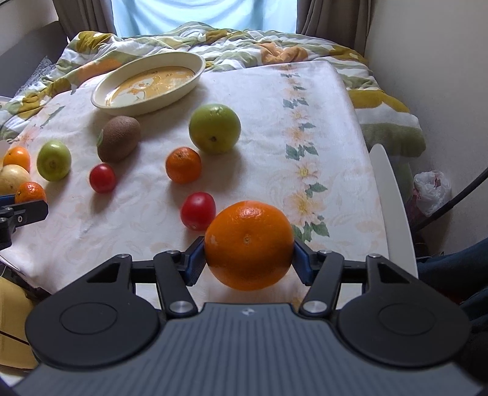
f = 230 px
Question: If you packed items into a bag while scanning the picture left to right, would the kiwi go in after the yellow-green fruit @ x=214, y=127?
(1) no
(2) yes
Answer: 1

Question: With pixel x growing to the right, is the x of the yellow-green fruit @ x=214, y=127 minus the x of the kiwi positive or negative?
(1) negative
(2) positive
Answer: 2

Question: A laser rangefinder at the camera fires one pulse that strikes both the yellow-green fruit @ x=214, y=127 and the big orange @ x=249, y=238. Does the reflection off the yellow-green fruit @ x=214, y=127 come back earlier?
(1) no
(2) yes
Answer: 1

